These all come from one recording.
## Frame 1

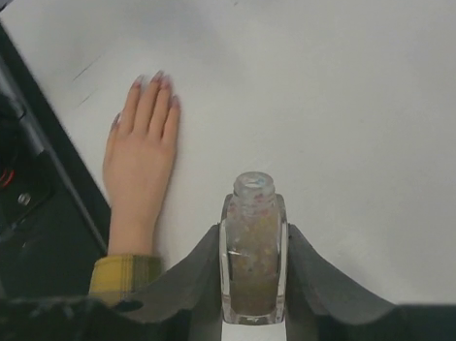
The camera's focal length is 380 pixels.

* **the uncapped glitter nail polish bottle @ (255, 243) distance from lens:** 11 cm
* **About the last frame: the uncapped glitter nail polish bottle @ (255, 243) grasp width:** 2 cm
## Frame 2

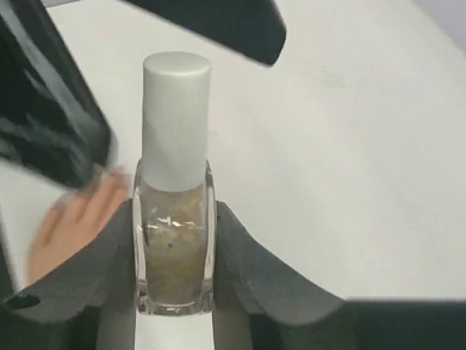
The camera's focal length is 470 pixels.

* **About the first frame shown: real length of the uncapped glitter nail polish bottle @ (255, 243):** 5 cm
